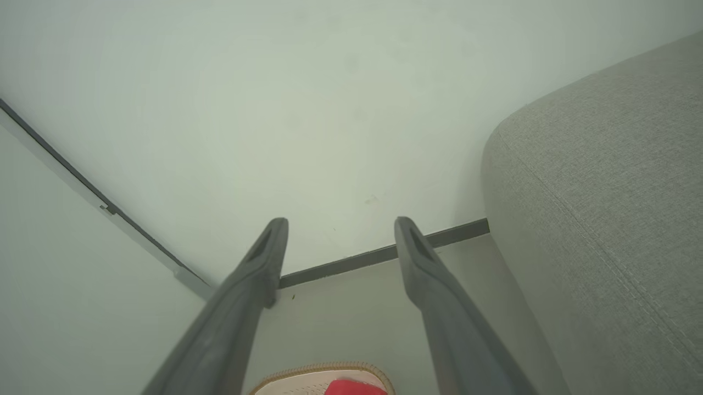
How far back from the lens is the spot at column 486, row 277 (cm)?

roughly 59.9 cm

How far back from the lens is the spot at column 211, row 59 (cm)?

roughly 47.9 cm

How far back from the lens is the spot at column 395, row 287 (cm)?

roughly 69.4 cm

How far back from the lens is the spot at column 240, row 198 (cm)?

roughly 68.3 cm

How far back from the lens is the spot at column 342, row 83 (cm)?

roughly 48.5 cm

